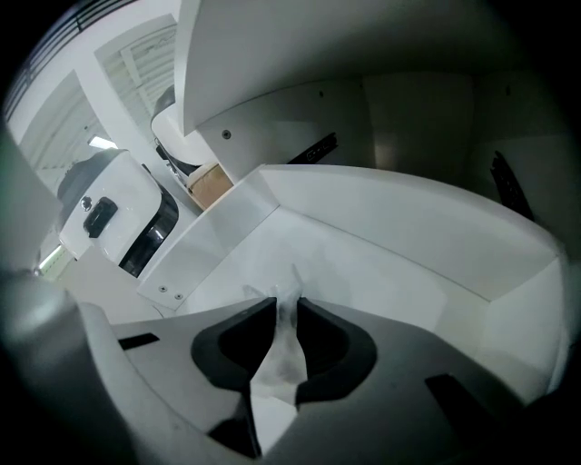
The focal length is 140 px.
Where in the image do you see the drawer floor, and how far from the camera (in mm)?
(389, 264), 134 mm

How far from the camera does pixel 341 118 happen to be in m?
0.30

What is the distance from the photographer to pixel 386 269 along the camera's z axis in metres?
0.13

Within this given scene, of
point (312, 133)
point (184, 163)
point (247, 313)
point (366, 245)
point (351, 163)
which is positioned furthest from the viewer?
point (184, 163)

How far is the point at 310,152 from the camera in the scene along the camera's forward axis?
289 millimetres

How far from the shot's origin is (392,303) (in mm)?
110

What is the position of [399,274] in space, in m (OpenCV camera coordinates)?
(0.120, 0.049, 0.123)

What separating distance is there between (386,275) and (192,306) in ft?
0.94

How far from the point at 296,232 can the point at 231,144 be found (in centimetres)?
17.5

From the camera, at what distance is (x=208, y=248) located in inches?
7.99

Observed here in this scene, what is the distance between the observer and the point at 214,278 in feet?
0.68

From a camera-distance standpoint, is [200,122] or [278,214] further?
[278,214]

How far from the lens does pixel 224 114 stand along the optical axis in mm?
161

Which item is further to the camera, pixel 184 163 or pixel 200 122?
pixel 184 163

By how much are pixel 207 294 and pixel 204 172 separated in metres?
0.27

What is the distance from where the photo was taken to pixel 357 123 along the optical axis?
33.8 centimetres

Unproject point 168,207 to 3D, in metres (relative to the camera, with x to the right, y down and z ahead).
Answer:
(-0.546, -0.102, 0.493)

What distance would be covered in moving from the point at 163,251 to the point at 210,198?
407 mm
